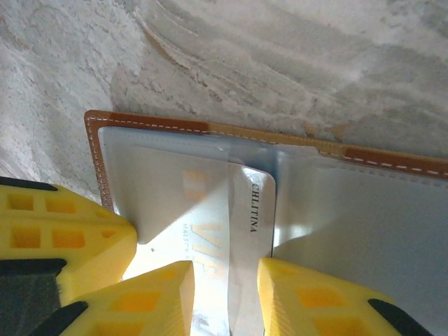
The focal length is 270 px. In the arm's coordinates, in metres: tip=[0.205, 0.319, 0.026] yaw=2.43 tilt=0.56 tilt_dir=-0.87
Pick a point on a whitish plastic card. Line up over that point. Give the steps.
Whitish plastic card: at (245, 210)
Spot straight below the gripper: (234, 264)
Gap right in the picture ≈ 0.004 m
Gap up in the picture ≈ 0.023 m
Picture right, in the arm's axes = (cos(yaw), sin(yaw)) = (cos(2.43), sin(2.43)) = (-0.757, 0.653)
Picture up, in the arm's axes = (-sin(yaw), cos(yaw)) = (-0.653, -0.757)
Move = gap right · picture right + gap up · picture up = 0.004 · (-0.757, 0.653) + 0.023 · (-0.653, -0.757) = (-0.018, -0.015) m
Goal = tip + move = (0.205, 0.319) + (-0.018, -0.015) = (0.187, 0.304) m
Length of the move = √((-0.018)² + (-0.015)²) = 0.023 m
Lined up before the move (within 0.02 m)? 0.023 ≥ 0.02, so no
